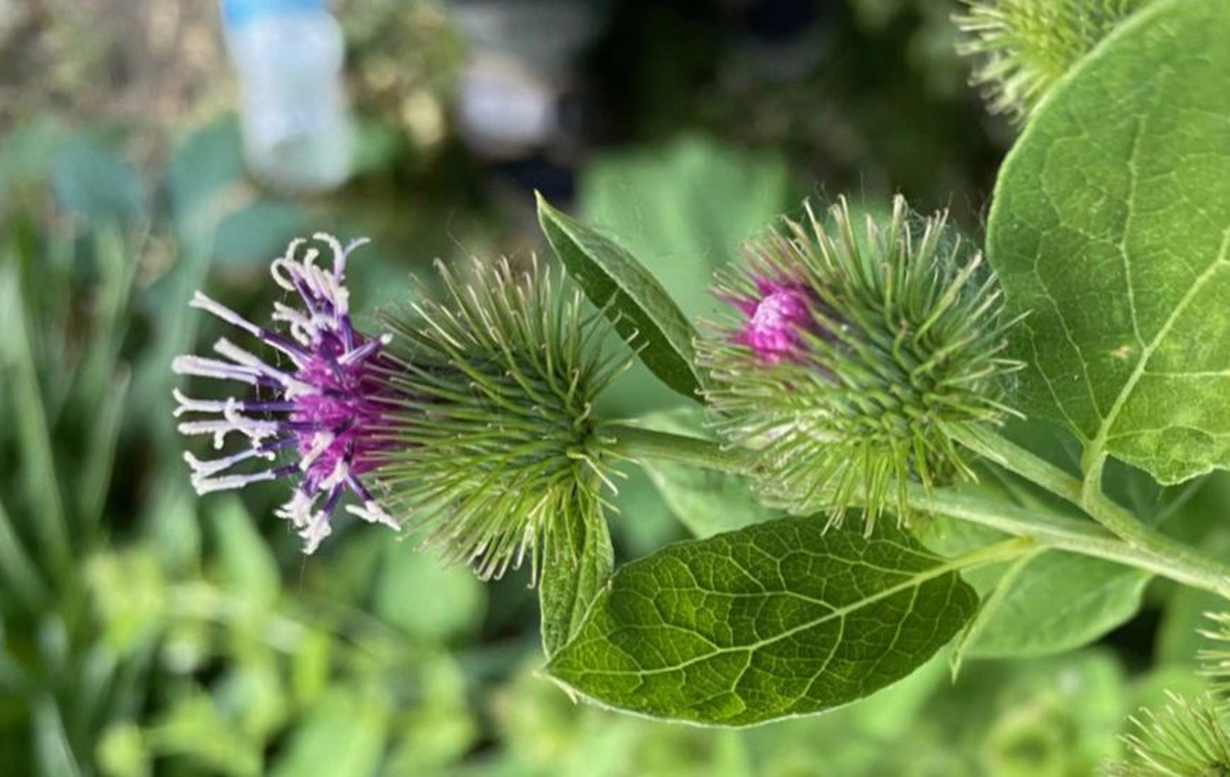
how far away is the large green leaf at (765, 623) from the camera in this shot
About 16.6 cm.
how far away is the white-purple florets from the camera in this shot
About 16.5 cm.
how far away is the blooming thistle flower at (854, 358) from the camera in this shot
About 15.6 cm.
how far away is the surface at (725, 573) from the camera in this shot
About 16.4 cm.
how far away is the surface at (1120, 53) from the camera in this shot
About 14.0 cm.
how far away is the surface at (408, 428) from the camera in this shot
About 16.4 cm.
